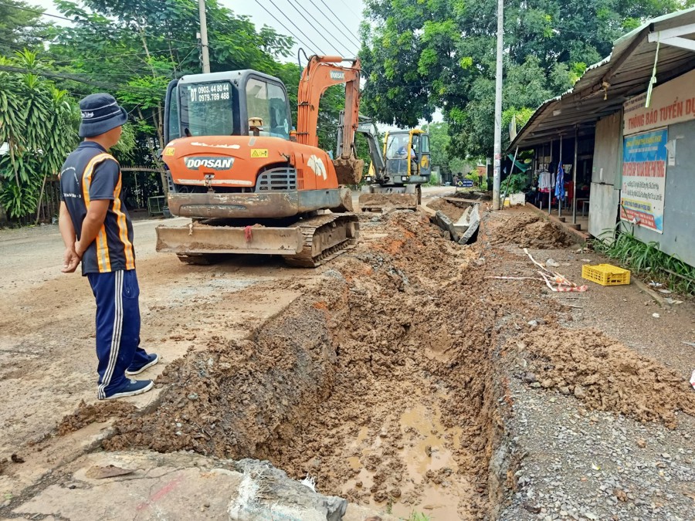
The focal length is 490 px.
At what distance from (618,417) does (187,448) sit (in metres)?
2.72

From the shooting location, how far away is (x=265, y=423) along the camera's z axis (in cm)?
380

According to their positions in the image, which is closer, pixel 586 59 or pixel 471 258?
pixel 471 258

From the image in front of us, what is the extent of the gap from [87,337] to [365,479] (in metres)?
2.87

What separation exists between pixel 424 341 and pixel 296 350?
6.20 ft

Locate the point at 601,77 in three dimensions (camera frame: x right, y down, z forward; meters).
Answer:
(2.82, -2.03, 5.46)

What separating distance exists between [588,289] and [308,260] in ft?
12.1

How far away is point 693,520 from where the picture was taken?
2291 millimetres

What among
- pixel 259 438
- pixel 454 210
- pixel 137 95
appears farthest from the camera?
pixel 454 210

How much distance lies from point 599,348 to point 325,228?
4.75 m

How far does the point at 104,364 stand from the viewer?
10.4 feet

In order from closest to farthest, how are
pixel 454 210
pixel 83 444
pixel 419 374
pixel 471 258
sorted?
1. pixel 83 444
2. pixel 419 374
3. pixel 471 258
4. pixel 454 210

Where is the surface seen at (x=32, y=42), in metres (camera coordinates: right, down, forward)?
(-14.15, -9.82, 22.14)

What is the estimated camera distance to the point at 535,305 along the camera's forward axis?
5.46 metres

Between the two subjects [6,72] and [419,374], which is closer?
[419,374]

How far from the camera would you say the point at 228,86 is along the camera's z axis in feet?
22.0

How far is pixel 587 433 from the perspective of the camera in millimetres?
3012

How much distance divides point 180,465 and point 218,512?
0.49m

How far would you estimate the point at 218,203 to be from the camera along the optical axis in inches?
266

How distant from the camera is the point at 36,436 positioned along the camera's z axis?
9.41 feet

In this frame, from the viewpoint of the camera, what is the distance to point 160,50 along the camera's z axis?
17969 millimetres

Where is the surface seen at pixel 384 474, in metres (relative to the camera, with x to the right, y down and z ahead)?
(0.28, 1.59, 3.67)

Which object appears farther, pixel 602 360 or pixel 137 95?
pixel 137 95
